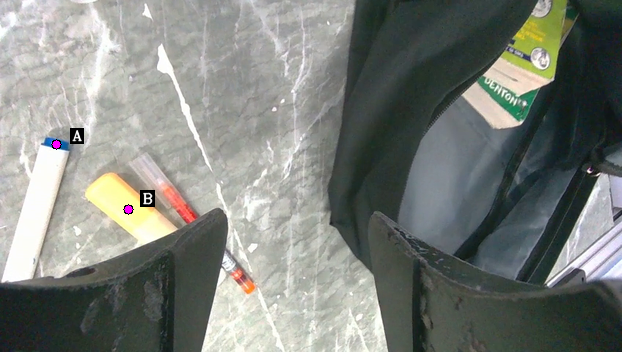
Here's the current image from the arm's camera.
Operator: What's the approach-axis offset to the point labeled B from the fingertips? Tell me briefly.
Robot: The approach depth from the fingertips to the point labeled B is about 3.9 cm.
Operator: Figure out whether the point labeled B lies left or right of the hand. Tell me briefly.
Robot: With respect to the fingers, the point labeled B is located on the left.
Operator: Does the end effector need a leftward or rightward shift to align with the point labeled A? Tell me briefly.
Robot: Relative to the gripper, the point labeled A is on the left.
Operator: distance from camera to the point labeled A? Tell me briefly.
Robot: The distance between the lens and the point labeled A is 20.4 cm.
